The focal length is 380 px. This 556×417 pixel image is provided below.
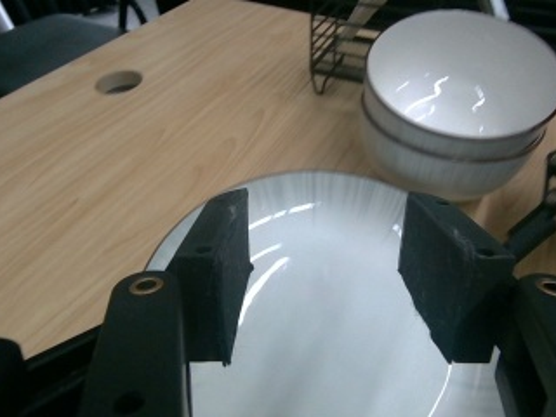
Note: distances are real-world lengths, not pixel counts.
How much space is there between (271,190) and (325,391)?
118 mm

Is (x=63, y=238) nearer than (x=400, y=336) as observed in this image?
No

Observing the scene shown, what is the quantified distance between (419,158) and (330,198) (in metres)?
0.059

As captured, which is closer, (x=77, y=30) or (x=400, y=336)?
(x=400, y=336)

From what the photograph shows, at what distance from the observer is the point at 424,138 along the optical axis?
205mm

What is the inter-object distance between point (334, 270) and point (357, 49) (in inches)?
10.77

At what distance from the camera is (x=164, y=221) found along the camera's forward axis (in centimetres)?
27.2

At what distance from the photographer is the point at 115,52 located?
456 mm

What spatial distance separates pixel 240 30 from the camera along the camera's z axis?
0.481 m

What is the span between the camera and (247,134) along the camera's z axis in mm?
335

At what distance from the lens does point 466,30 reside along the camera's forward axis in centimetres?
24.3

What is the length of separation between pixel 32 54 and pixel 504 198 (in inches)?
39.91

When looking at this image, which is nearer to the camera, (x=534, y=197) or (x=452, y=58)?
(x=452, y=58)

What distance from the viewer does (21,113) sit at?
1.228 ft

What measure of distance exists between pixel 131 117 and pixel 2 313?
0.658 feet

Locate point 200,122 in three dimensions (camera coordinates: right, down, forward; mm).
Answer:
(-71, -79, 350)

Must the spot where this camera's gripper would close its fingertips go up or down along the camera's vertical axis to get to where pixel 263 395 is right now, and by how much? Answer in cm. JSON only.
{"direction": "down", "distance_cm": 8.0}

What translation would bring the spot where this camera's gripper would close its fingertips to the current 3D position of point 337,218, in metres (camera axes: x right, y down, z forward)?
(0.025, -0.002, 0.128)

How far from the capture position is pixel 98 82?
410 mm

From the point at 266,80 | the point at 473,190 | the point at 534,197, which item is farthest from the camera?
the point at 266,80

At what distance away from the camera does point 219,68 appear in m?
0.417

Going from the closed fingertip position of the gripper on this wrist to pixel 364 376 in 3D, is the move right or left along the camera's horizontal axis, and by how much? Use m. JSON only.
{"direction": "right", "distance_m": 0.029}

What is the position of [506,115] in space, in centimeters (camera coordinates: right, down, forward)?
(13.1, -5.3, 21.1)

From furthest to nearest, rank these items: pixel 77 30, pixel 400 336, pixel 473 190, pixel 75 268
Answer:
pixel 77 30, pixel 75 268, pixel 473 190, pixel 400 336

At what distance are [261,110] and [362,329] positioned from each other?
231mm

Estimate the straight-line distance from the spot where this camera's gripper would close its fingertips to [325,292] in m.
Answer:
0.112

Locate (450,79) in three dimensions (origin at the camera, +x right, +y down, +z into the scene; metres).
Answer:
(0.106, -0.079, 0.226)
